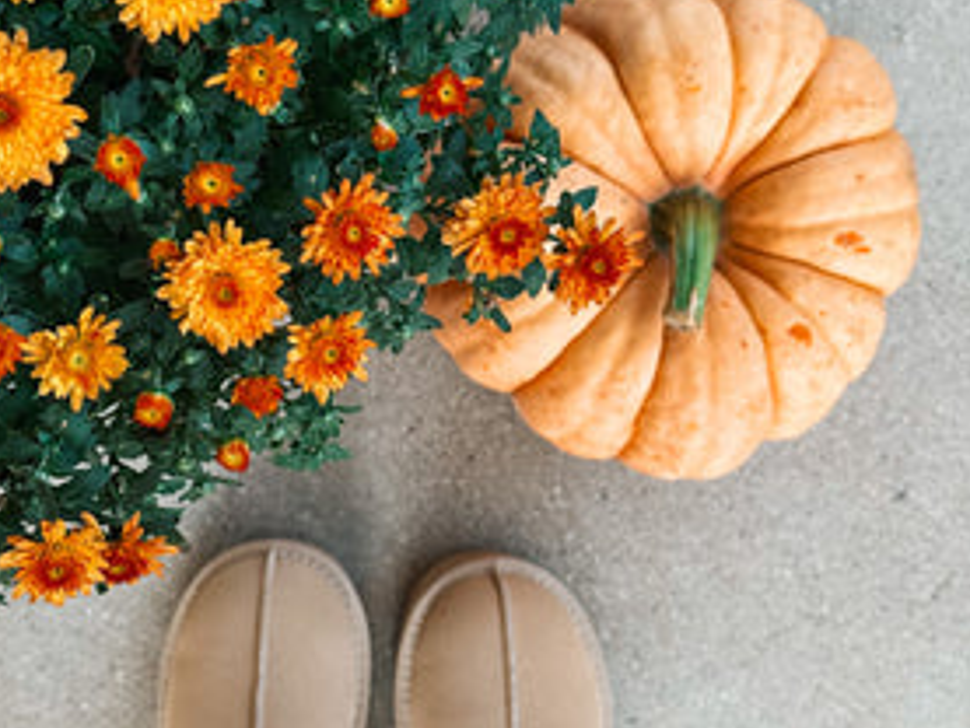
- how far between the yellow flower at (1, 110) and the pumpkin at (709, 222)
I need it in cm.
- Roughly 33.8 cm.
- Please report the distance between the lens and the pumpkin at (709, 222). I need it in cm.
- Roughly 91.4 cm.
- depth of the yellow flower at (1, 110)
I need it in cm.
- Roughly 70.1 cm.
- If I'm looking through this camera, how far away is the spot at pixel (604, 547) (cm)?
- Roughly 110.4 cm.
